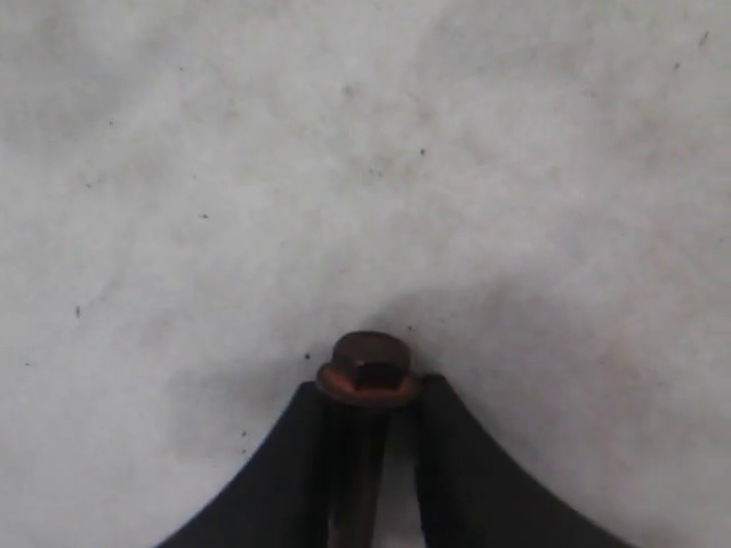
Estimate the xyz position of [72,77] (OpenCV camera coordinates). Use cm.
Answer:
(-5.6, -3.2, 10.6)

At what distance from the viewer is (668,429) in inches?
4.53

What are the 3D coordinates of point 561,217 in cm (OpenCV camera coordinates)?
(3.7, -0.6, 10.7)

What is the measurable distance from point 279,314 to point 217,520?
1.86 inches

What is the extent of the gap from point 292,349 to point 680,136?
0.276 ft

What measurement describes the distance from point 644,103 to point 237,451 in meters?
0.11

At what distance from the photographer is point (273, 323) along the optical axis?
11.4cm

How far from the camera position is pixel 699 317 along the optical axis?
4.33 inches

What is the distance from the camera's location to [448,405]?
0.328 ft

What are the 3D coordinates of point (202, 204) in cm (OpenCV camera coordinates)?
(-3.3, -0.9, 11.0)

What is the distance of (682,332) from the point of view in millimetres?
111

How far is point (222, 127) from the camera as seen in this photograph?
107 mm

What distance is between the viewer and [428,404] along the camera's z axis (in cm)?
10.1

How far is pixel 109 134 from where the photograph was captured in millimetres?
108

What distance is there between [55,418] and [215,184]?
62mm

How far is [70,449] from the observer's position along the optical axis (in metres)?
0.12
